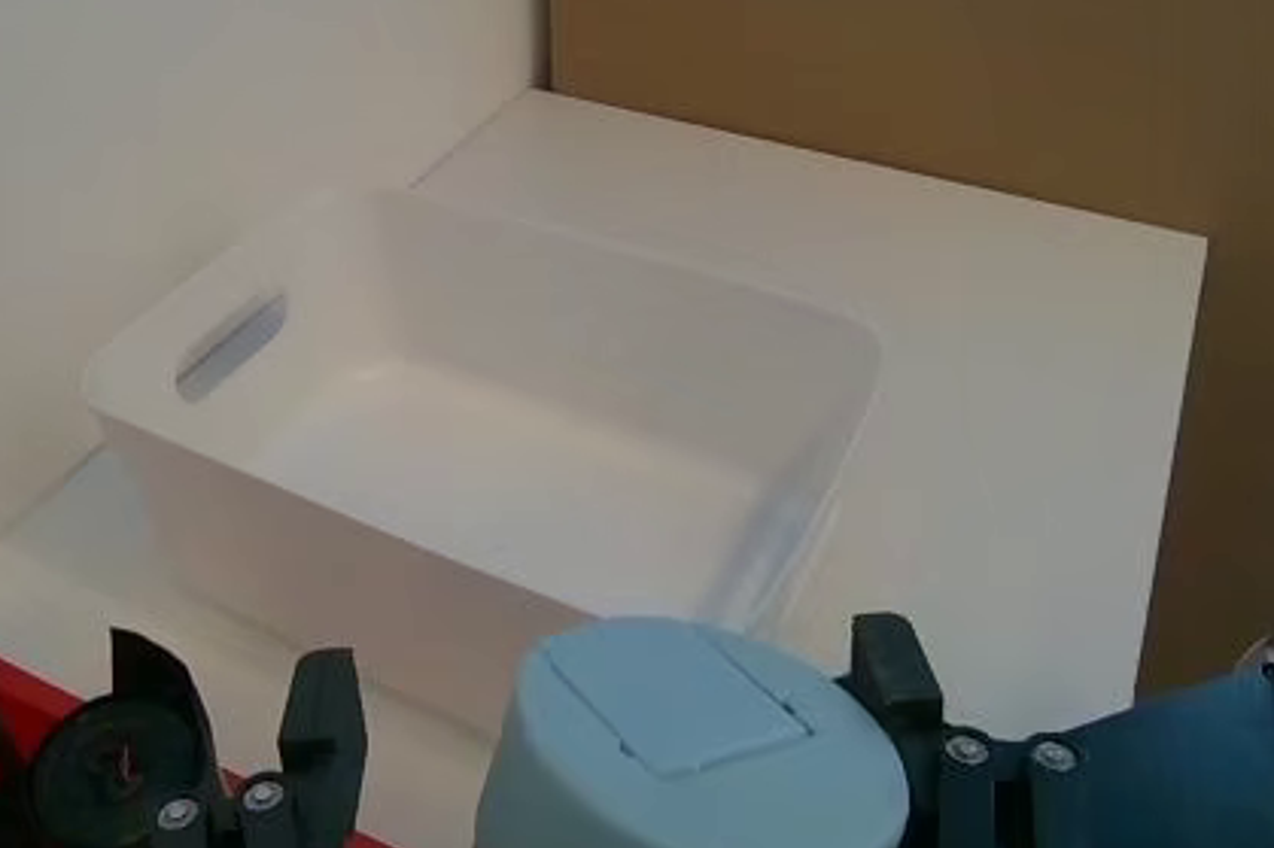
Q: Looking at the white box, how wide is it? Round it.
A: roughly 9 inches
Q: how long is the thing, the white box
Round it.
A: roughly 13 inches
